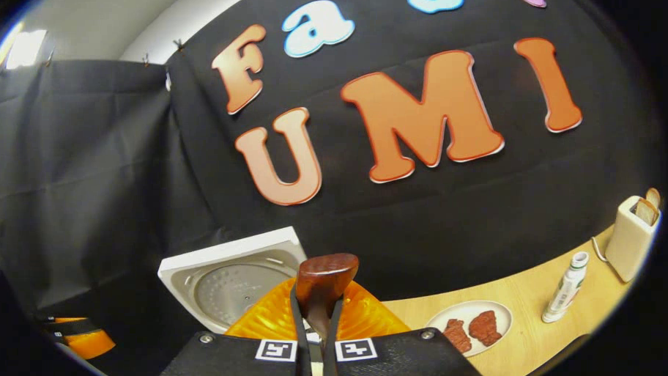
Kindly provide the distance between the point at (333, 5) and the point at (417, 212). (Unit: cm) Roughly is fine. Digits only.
69
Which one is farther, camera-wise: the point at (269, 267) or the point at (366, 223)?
point at (366, 223)
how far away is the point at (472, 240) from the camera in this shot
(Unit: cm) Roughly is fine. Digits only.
53
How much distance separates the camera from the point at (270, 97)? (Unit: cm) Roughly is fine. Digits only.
63
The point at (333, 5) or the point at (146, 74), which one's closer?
point at (333, 5)
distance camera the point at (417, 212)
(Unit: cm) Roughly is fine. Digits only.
57
